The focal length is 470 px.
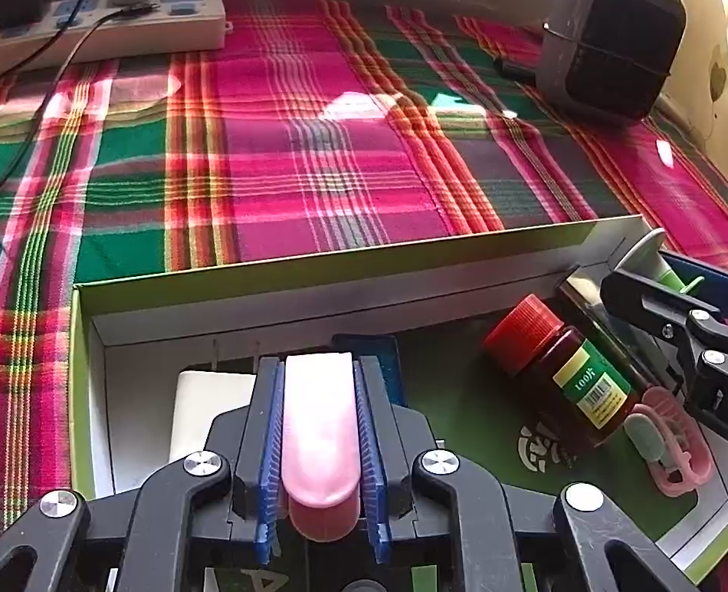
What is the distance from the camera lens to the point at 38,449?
0.392 feet

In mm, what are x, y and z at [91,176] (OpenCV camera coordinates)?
(-125, -53, 186)

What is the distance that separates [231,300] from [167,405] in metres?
0.040

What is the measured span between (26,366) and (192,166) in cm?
11.9

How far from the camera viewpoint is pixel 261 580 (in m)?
0.115

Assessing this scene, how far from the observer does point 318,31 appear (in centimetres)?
32.8

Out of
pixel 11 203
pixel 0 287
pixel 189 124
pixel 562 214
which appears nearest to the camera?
pixel 0 287

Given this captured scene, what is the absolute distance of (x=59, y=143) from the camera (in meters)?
0.198

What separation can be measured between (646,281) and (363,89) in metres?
0.211

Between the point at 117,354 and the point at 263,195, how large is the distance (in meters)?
0.098

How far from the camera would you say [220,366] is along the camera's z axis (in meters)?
0.151

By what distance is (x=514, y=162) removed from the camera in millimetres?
269

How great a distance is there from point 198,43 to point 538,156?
0.784ft

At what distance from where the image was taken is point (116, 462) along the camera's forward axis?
123 mm

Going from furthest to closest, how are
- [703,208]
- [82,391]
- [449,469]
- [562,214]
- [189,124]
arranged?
[703,208], [562,214], [189,124], [82,391], [449,469]

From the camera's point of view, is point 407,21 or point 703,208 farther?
point 407,21

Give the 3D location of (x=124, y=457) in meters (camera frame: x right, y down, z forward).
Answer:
(-0.071, 0.051, 0.125)

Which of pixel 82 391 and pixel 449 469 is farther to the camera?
pixel 82 391

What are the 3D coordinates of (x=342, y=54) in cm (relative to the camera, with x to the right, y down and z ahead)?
(-1.3, -17.5, 31.1)

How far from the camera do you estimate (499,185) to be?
0.824 ft

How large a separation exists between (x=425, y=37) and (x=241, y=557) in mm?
407

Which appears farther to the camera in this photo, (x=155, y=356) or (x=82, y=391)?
(x=155, y=356)

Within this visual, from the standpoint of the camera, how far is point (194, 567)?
2.30 inches
